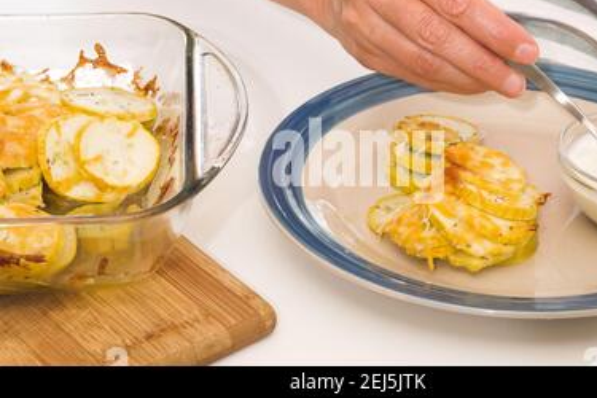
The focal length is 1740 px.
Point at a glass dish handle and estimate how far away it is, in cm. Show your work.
Location: (207, 105)
Edge pixels: (201, 188), (215, 46)
Size in the image = sqrt((215 - 201)^2 + (188 - 46)^2) = 143 px
Actual size ≈ 6.8 cm
Distance from the camera = focal length * actual size / size in the image = 1740 * 6.8 / 143 = 82.7 cm
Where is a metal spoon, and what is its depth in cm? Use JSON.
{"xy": [557, 96], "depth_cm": 86.6}
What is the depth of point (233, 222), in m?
0.859
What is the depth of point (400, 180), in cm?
86.0
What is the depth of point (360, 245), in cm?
82.0
